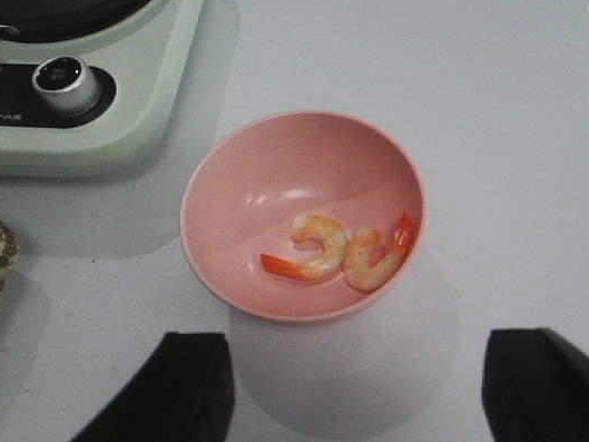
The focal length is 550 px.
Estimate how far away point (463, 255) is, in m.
0.347
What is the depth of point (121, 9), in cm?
37.4
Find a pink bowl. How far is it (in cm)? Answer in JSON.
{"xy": [291, 164], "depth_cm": 34.6}
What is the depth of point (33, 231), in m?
0.365
